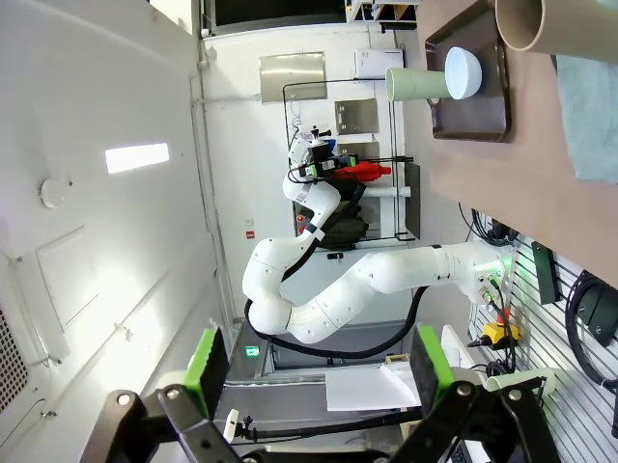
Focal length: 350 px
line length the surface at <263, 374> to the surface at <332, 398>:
3.22 meters
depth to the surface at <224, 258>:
4.63 meters
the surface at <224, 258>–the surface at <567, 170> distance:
4.51 meters
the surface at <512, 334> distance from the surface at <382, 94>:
3.88 meters
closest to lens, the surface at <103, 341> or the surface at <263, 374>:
the surface at <103, 341>
